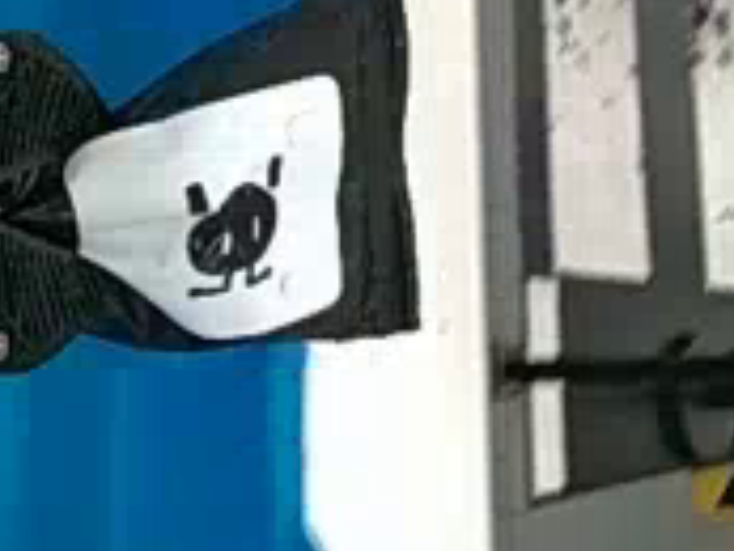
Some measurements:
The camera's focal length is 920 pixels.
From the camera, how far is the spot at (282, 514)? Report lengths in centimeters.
~28.2 cm

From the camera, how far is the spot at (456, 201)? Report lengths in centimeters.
~45.8 cm

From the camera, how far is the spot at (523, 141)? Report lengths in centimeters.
~186.2 cm

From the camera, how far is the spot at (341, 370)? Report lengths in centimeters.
~39.5 cm

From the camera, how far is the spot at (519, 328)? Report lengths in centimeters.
~179.1 cm

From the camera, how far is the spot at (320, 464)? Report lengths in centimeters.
~38.2 cm

